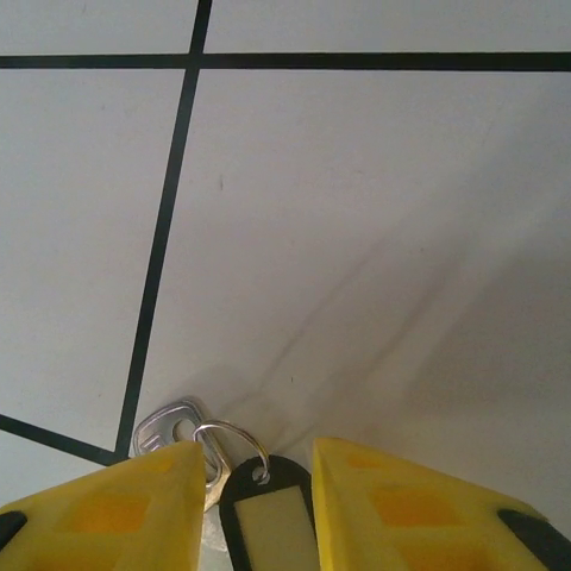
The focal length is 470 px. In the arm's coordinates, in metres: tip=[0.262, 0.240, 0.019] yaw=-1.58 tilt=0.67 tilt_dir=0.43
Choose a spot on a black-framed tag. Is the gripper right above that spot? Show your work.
Black-framed tag: pixel (268, 518)
Going straight down, the gripper lands at: (270, 455)
Error right in the picture ≈ 0.000 m
Error up in the picture ≈ -0.012 m
Picture right, in the arm's axes = (cos(yaw), sin(yaw)) = (cos(-1.58), sin(-1.58)) = (-0.009, -1.000)
Picture up, in the arm's axes = (-sin(yaw), cos(yaw)) = (1.000, -0.009)
Move = error right × picture right + error up × picture up = 0.000 × (-0.009, -1.000) + (-0.012) × (1.000, -0.009) = (-0.012, 0.000) m
Goal = tip + move = (0.262, 0.240) + (-0.012, 0.000) = (0.250, 0.240) m
Length of the move = √((-0.012)² + 0.000²) = 0.012 m
Lined up (within 0.02 m)? 0.012 < 0.02, so yes
